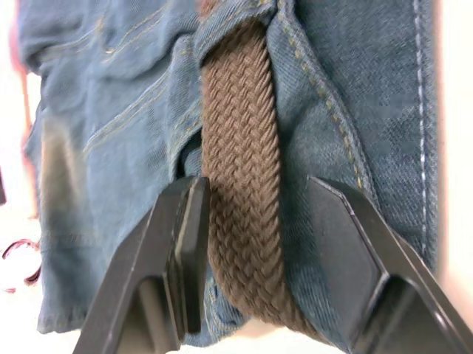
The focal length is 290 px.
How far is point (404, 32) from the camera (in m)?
0.083
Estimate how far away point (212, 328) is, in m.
0.102
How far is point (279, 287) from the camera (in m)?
0.081
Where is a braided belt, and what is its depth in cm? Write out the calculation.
Position in the image: (241, 147)
Opposite edges: (217, 45), (272, 323)
Size in pixels = √((272 - 217)² + (323 - 45)²) = 283 px
Actual size ≈ 8.8 cm
Depth = focal length × actual size / size in pixels = 290 × 8.8 / 283 = 9.0 cm
